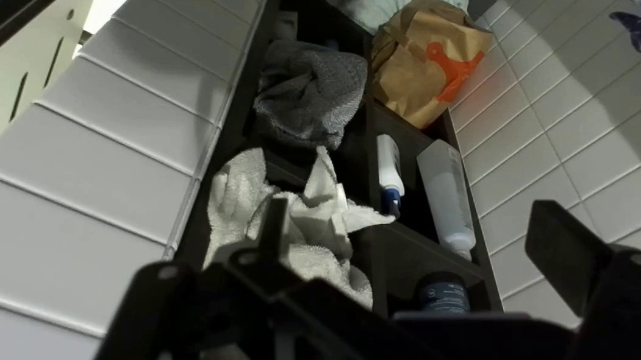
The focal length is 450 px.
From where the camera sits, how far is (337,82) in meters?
0.62

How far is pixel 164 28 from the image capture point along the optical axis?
1.521ft

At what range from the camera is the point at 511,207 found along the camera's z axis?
2.126ft

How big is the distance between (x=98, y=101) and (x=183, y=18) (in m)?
0.18

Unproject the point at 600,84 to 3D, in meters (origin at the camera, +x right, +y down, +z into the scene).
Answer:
(0.394, -0.134, 0.620)

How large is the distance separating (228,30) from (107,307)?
0.37 metres

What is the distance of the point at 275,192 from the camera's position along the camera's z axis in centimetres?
48.2

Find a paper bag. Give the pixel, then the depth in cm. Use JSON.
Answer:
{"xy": [418, 65], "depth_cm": 76.8}

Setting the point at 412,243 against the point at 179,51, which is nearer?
the point at 179,51

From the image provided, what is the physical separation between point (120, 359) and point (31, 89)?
553 millimetres

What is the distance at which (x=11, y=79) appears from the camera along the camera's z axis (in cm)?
46.0

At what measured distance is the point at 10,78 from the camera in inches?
18.05

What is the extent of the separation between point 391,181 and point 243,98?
0.852 ft

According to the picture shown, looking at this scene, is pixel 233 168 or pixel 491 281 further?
pixel 491 281

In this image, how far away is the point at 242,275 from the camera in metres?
0.11

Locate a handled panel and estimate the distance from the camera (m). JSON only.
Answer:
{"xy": [22, 60], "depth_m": 0.469}

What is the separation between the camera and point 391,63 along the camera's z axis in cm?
79.9

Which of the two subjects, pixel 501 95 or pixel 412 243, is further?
pixel 501 95

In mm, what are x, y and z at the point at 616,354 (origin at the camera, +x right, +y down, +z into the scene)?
(50, 29, 75)
